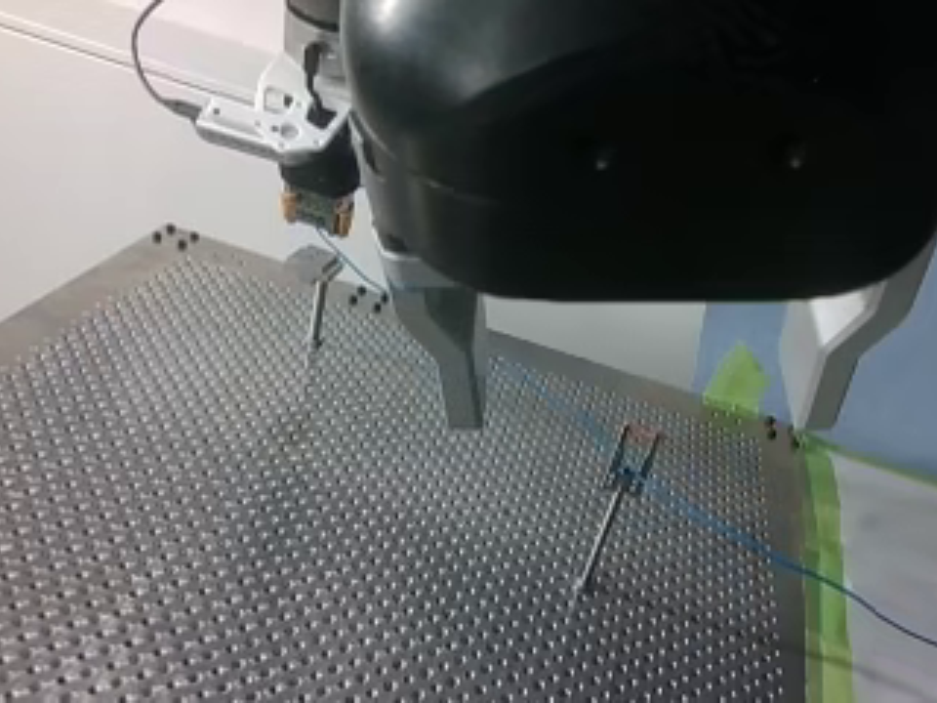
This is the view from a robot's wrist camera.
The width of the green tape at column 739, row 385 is sixty-three millimetres.
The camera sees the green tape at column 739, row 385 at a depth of one thousand one hundred eight millimetres.
